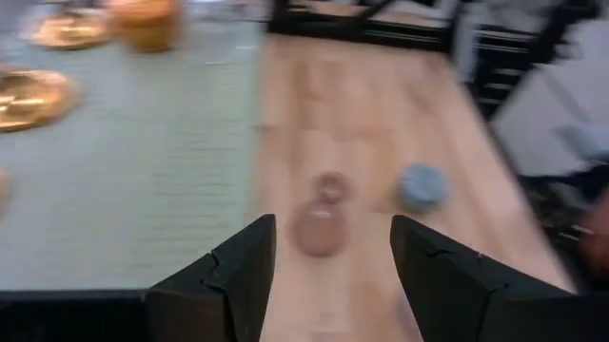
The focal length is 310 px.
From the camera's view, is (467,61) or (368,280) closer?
(368,280)

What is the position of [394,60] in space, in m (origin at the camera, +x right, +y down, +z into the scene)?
(0.186, -0.244, 0.653)

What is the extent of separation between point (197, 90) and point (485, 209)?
1.327 feet

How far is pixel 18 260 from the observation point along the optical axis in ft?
0.56

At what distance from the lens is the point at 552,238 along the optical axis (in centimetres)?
41.7

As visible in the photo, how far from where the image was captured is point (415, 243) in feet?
0.28

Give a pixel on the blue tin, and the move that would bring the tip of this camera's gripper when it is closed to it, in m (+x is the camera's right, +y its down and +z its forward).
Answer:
(421,185), offset (0.130, -0.006, 0.269)

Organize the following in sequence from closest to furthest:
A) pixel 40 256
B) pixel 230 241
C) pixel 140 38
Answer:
pixel 230 241 → pixel 40 256 → pixel 140 38

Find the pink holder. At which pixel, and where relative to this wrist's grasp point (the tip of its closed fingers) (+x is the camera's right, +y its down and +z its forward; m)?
(323, 221), offset (0.009, 0.039, 0.270)

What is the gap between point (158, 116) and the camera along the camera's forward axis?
0.26 metres

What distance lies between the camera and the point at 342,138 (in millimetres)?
479

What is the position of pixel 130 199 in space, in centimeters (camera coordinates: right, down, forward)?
(-11.8, 1.6, 20.5)

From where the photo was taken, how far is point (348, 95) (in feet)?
1.80

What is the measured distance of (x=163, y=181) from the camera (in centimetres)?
21.6

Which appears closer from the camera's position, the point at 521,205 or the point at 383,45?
the point at 521,205

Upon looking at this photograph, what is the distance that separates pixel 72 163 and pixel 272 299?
0.697 feet

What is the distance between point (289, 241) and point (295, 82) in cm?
31.0

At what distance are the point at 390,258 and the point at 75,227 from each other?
305mm

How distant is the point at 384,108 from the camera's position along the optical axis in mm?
541
